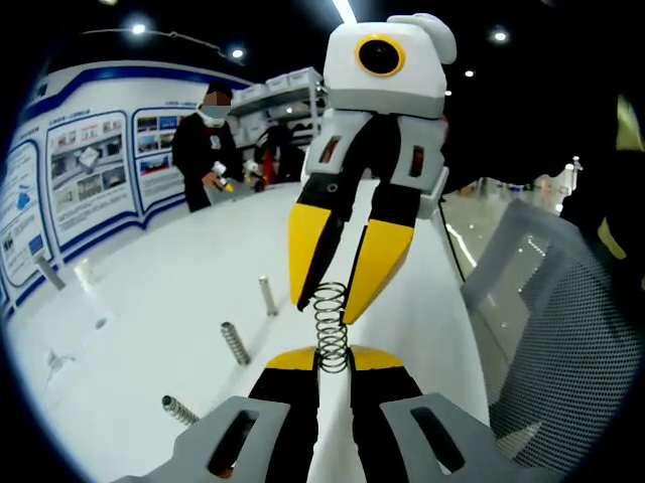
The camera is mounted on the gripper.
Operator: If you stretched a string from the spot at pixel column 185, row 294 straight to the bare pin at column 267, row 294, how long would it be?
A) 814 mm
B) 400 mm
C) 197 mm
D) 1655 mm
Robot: C)
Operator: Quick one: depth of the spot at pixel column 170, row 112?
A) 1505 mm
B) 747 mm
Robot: A)
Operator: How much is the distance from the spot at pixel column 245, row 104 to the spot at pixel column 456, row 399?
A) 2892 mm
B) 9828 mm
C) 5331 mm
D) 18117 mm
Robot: A)
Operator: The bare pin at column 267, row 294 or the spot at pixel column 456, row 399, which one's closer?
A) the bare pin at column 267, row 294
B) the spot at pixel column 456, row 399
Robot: B)
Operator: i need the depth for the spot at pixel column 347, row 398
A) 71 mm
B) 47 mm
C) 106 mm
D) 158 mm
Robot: D)
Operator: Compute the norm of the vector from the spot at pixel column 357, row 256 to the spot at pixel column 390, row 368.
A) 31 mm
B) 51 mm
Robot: B)
